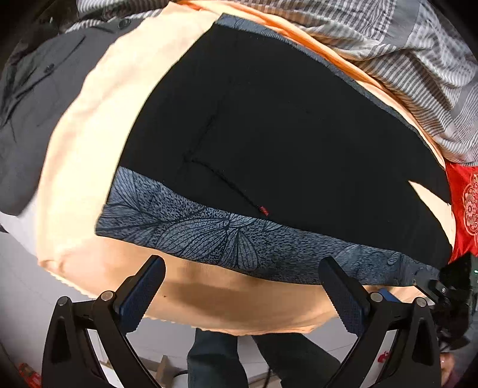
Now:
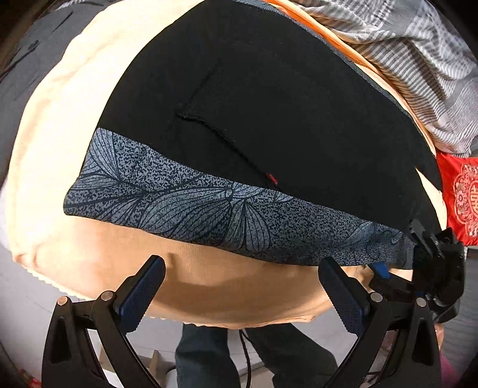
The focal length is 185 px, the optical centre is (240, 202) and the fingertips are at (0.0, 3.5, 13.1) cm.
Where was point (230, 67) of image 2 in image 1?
[231, 110]
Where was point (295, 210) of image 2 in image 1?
[281, 237]
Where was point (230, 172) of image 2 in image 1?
[229, 205]
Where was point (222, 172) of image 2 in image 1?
[222, 205]
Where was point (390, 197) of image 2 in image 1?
[383, 218]
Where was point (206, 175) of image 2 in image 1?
[208, 208]
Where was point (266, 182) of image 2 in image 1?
[259, 213]
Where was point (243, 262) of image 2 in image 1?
[239, 277]
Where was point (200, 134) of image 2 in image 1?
[205, 174]
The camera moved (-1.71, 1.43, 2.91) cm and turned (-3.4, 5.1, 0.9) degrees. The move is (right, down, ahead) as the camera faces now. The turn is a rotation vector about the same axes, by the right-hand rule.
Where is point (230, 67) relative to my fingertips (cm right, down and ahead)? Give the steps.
Same point in image 1: (231, 110)
Lens distortion: too large to triangulate
Depth ≈ 12.4 cm
Right of the camera ≈ -0.8 cm
Down from the camera ≈ -11.3 cm
From the fingertips = (right, down, depth) - fingertips = (-0.8, -11.3, 12.4) - (0.0, 3.5, 13.1) = (-0.8, -14.8, -0.7) cm
Between the fingers? no
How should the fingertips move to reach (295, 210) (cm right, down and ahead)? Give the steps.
Same point in image 1: (281, 237)
Lens distortion: small
With the camera's turn undone = (281, 237) rotated by (3.4, -5.1, -0.9) degrees = (264, 225)
Shift in x = 264 - 295 = -31 px
Pixels from centre = 264 - 240 = 24 px
Depth = (focal length * move right - pixels from centre * move ahead) / shift = (185 * (-1.71) - 24 * 2.91) / (-31) = (-316.35 - 69.84) / (-31) = -386.19 / (-31) = 12.5 cm
Right of the camera = (x - centre x) * depth / focal length = (295 - 240) * 12.5 / 185 = 3.7 cm
Down from the camera = (y - centre y) * depth / focal length = (210 - 202) * 12.5 / 185 = 0.5 cm
From the fingertips = (right, down, depth) - fingertips = (3.7, 0.5, 12.5) - (0.0, 3.5, 13.1) = (3.7, -3.0, -0.6) cm
Between the fingers? no
